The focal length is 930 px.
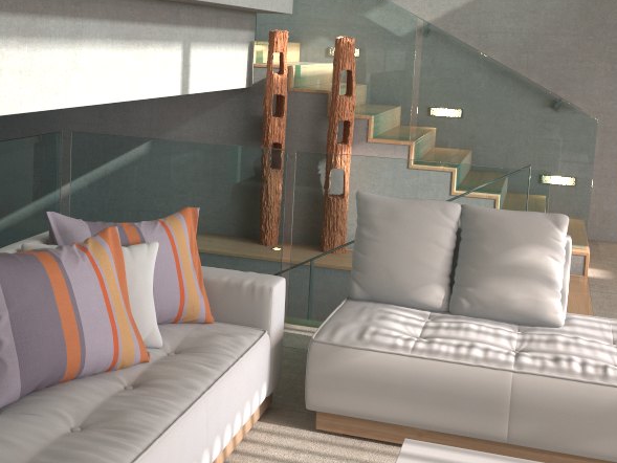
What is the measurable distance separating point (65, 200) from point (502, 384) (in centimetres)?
508

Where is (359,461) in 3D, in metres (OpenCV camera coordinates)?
(0.19, 0.87, 3.62)

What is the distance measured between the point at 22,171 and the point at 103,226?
1.61 meters

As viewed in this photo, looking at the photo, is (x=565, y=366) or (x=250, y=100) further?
(x=250, y=100)

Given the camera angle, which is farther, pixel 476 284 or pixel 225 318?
pixel 476 284

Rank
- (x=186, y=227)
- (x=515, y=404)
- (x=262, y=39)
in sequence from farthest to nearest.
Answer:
(x=262, y=39) → (x=186, y=227) → (x=515, y=404)

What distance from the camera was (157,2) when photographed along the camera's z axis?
17.2ft

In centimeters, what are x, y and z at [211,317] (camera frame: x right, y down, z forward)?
(-40, 35, 381)

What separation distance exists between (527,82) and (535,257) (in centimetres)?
292

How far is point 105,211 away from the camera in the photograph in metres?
5.41

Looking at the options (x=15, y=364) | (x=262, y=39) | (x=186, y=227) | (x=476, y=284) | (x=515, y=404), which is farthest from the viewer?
(x=262, y=39)

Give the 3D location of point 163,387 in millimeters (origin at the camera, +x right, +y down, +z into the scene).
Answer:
(-485, 518, 3127)

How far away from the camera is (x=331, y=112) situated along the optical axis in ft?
22.5

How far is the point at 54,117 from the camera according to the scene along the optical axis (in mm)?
7637

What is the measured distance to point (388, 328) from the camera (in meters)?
3.94

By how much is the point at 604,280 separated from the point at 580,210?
52 centimetres

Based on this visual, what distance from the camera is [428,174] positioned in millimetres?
4896

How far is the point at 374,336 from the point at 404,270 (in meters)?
0.55

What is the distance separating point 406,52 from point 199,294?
369cm

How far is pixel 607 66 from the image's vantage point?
25.7 feet

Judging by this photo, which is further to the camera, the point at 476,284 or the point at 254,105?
the point at 254,105

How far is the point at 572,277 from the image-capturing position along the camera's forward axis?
676 cm

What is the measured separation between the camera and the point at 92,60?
4.57 m
